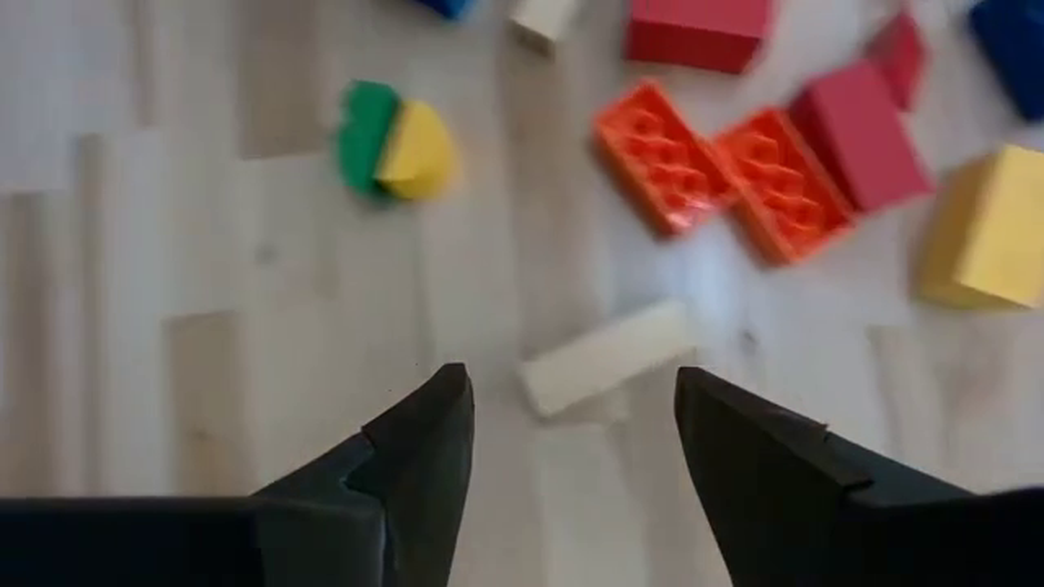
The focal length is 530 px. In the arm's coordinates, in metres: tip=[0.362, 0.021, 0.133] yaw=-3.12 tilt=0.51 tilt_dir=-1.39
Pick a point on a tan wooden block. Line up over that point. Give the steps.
Tan wooden block: at (607, 359)
Spot straight below the gripper: (581, 383)
Offset right in the image ~ 0.011 m
Offset up in the image ~ 0.010 m
Image right, in the arm's axes = (cos(yaw), sin(yaw)) = (cos(-3.12), sin(-3.12)) = (-1.000, -0.022)
Image up, in the arm's axes = (-sin(yaw), cos(yaw)) = (0.022, -1.000)
Move = offset right * image right + offset up * image up = 0.011 * (-1.000, -0.022) + 0.010 * (0.022, -1.000) = (-0.011, -0.010) m
Goal = tip + move = (0.362, 0.021) + (-0.011, -0.010) = (0.351, 0.011) m
Distance to move = sqrt((-0.011)**2 + (-0.010)**2) = 0.015 m
Lined up before moving (within 0.02 m)? 0.015 < 0.02, so yes
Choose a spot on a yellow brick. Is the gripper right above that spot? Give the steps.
Yellow brick: at (984, 227)
Spot straight below the gripper: (581, 383)
Offset right in the image ~ 0.160 m
Offset up in the image ~ 0.062 m
Image right, in the arm's axes = (cos(yaw), sin(yaw)) = (cos(-3.12), sin(-3.12)) = (-1.000, -0.022)
Image up, in the arm's axes = (-sin(yaw), cos(yaw)) = (0.022, -1.000)
Move = offset right * image right + offset up * image up = 0.160 * (-1.000, -0.022) + 0.062 * (0.022, -1.000) = (-0.159, -0.066) m
Goal = tip + move = (0.362, 0.021) + (-0.159, -0.066) = (0.203, -0.045) m
Distance to move = sqrt((-0.159)**2 + (-0.066)**2) = 0.172 m
Lined up (within 0.02 m)? 0.172 >= 0.02, so no
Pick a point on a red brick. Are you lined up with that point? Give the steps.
Red brick: at (857, 113)
Spot straight below the gripper: (581, 383)
Offset right in the image ~ 0.114 m
Offset up in the image ~ 0.110 m
Image right, in the arm's axes = (cos(yaw), sin(yaw)) = (cos(-3.12), sin(-3.12)) = (-1.000, -0.022)
Image up, in the arm's axes = (-sin(yaw), cos(yaw)) = (0.022, -1.000)
Move = offset right * image right + offset up * image up = 0.114 * (-1.000, -0.022) + 0.110 * (0.022, -1.000) = (-0.112, -0.113) m
Goal = tip + move = (0.362, 0.021) + (-0.112, -0.113) = (0.250, -0.092) m
Distance to move = sqrt((-0.112)**2 + (-0.113)**2) = 0.159 m
Lined up (within 0.02 m)? 0.159 >= 0.02, so no
